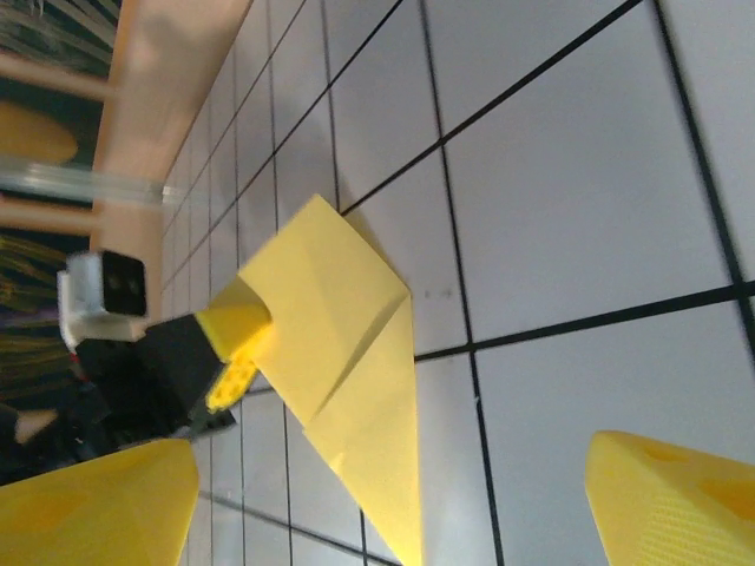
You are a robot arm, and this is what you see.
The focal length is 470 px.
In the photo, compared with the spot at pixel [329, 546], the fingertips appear higher.
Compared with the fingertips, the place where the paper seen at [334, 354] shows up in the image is higher.
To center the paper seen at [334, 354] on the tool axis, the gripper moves 2.7cm left and 7.9cm down.
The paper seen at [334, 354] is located 17.2cm from the end effector's fingertips.
